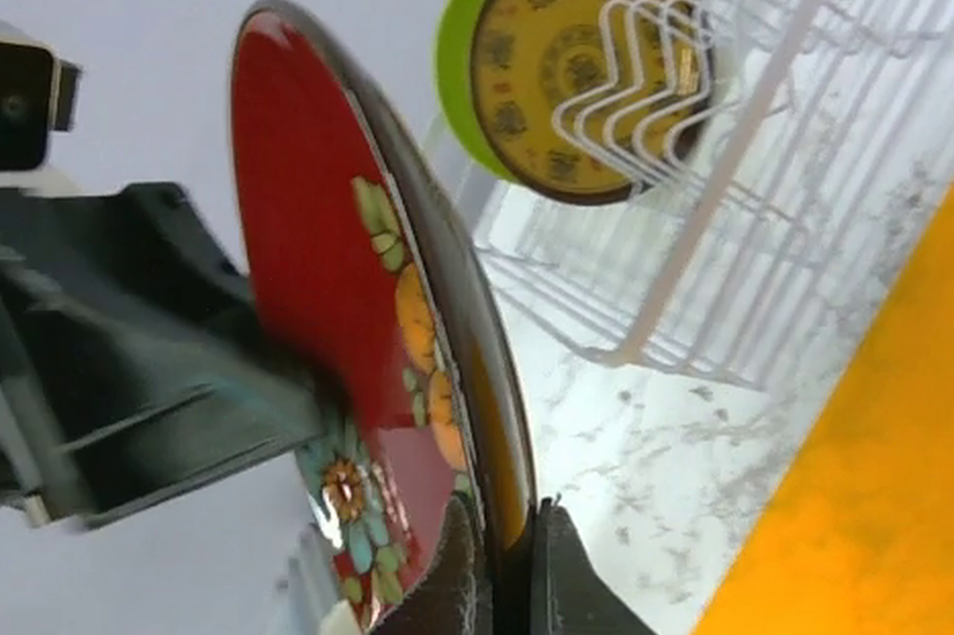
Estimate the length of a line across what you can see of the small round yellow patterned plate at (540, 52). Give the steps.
Actual size ≈ 14.7 cm
Edge pixels: (470, 67), (711, 67)
Apparent size = 711 - 470 = 241 px
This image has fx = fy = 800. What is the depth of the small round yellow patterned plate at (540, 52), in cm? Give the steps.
Distance = focal length × actual size / apparent size = 800 × 14.7 / 241 = 48.8 cm
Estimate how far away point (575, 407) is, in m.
0.522
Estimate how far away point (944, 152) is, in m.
0.354
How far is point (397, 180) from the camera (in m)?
0.117
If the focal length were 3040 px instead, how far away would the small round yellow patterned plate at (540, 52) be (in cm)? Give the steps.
Distance = focal length × actual size / apparent size = 3040 × 14.7 / 241 = 185.4 cm
